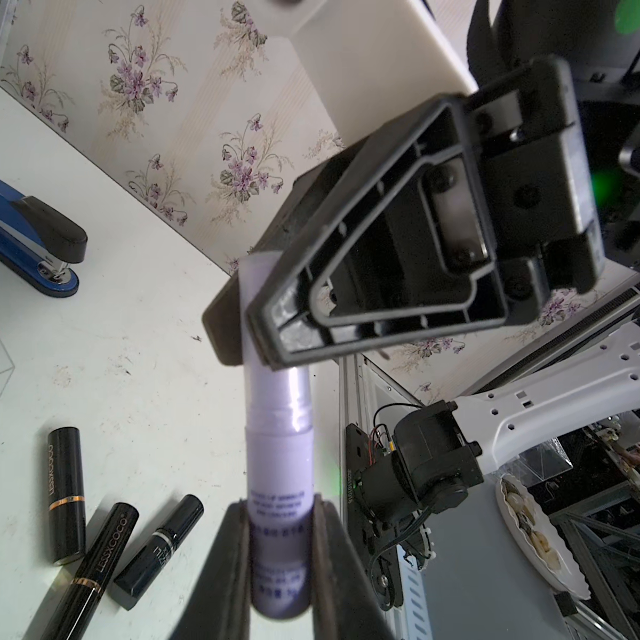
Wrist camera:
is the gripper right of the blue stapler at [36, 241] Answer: yes
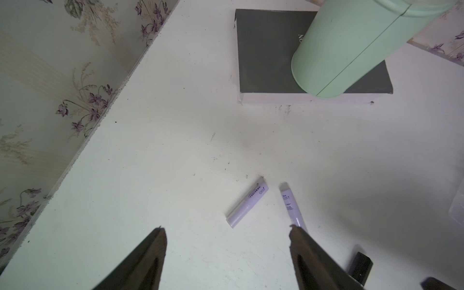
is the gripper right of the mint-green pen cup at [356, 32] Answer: no
